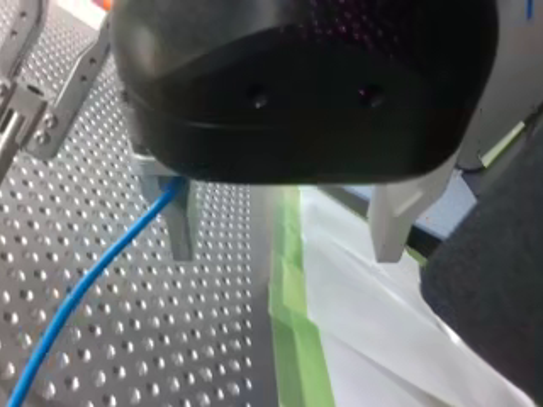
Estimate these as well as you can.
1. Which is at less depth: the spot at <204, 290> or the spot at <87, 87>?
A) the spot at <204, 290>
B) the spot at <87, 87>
B) the spot at <87, 87>
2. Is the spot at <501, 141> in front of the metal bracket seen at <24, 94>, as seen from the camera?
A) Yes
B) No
B) No
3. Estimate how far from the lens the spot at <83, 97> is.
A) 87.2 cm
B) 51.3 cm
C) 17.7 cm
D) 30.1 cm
C) 17.7 cm
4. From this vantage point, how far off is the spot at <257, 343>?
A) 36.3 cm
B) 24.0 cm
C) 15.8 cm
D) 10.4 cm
A) 36.3 cm
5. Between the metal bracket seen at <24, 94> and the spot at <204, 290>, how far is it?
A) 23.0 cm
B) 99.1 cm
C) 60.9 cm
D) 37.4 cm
A) 23.0 cm
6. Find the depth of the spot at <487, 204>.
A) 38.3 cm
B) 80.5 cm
B) 80.5 cm
